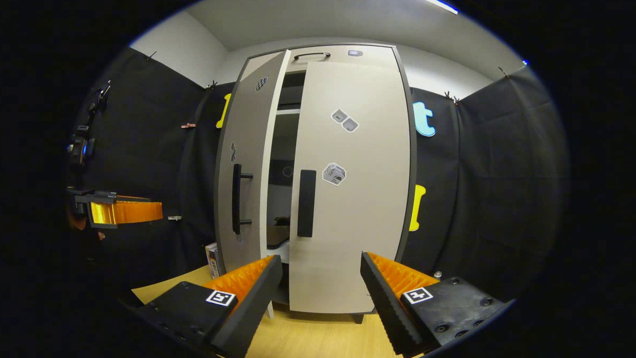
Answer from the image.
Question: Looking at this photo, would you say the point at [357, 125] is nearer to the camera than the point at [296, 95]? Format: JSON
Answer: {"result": true}

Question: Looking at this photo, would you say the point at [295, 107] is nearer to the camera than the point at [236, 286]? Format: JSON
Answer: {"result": false}

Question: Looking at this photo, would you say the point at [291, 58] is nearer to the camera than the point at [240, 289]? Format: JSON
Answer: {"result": false}

